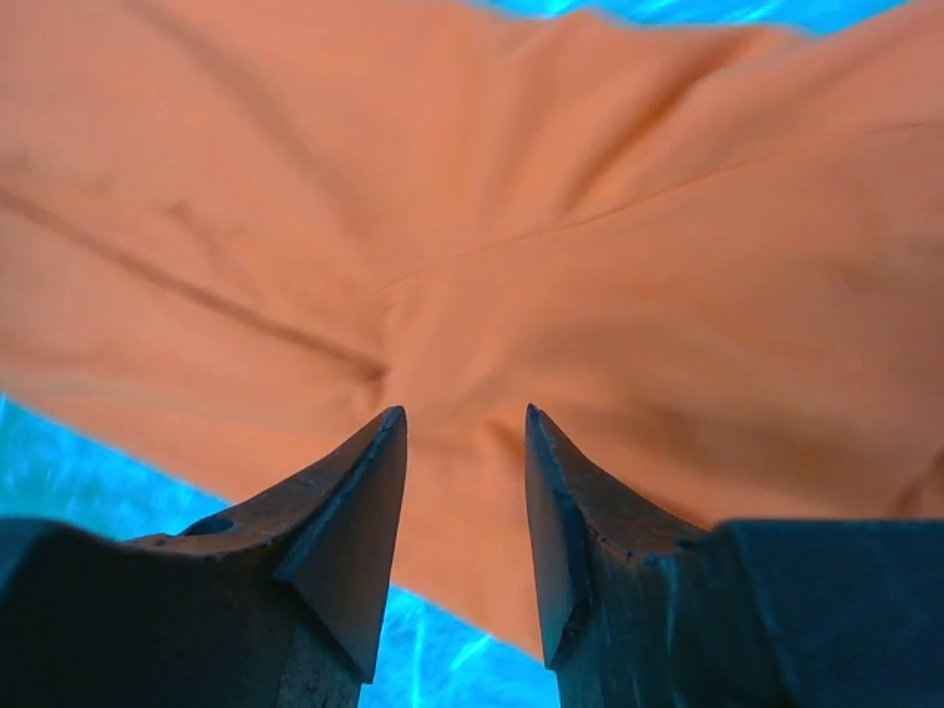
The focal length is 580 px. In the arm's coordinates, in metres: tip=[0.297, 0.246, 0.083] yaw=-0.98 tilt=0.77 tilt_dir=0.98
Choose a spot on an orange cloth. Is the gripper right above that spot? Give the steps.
Orange cloth: pixel (292, 217)
Where the gripper would land: (536, 369)
Offset right in the image ≈ -0.102 m
Offset up in the image ≈ 0.056 m
Image right, in the arm's axes = (cos(yaw), sin(yaw)) = (cos(-0.98), sin(-0.98)) = (0.557, -0.830)
Image up, in the arm's axes = (-sin(yaw), cos(yaw)) = (0.830, 0.557)
Move = offset right × image right + offset up × image up = -0.102 × (0.557, -0.830) + 0.056 × (0.830, 0.557) = (-0.010, 0.116) m
Goal = tip + move = (0.297, 0.246) + (-0.010, 0.116) = (0.287, 0.362) m
Length of the move = √((-0.010)² + 0.116²) = 0.116 m
Lined up (within 0.02 m)? 0.116 ≥ 0.02, so no
